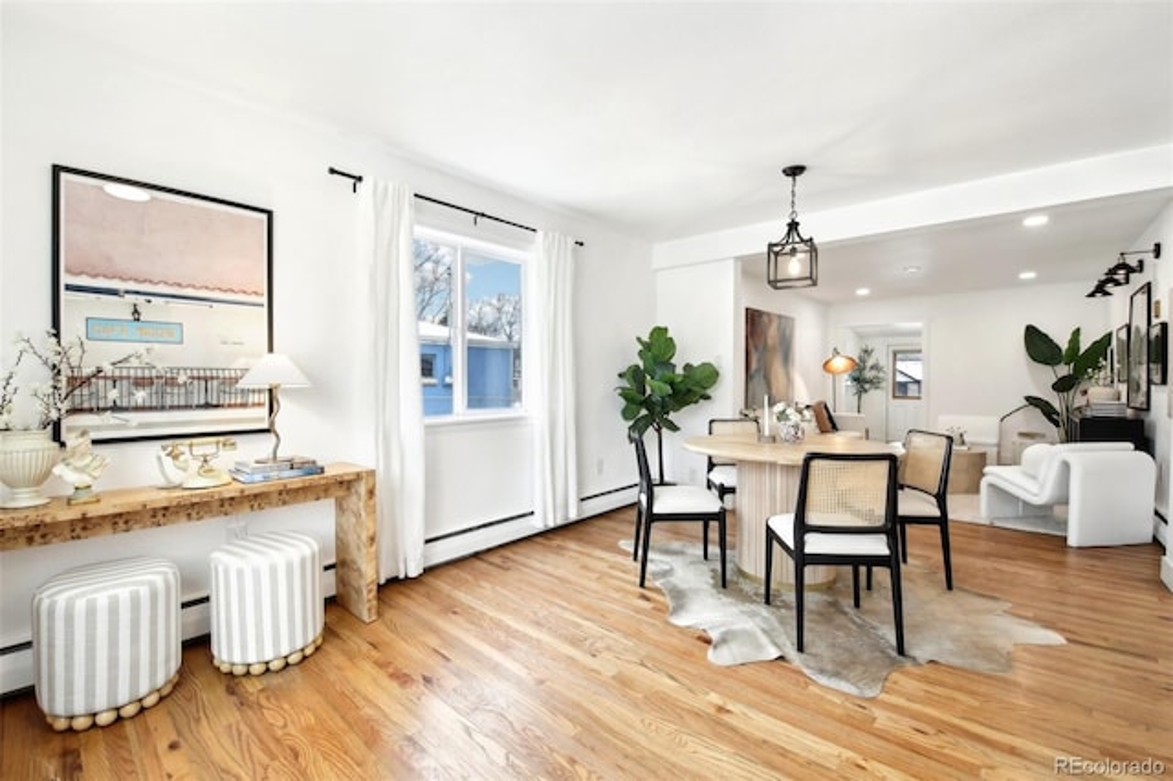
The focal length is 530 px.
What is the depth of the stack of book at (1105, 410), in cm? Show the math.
Edges: (1085, 409), (1129, 410)
True size ≈ 41.1 cm
Apparent size = √((1129 − 1085)² + (410 − 409)²) = 44 px
Depth = focal length × true size ÷ apparent size = 530 × 41.1 ÷ 44 = 495.1 cm
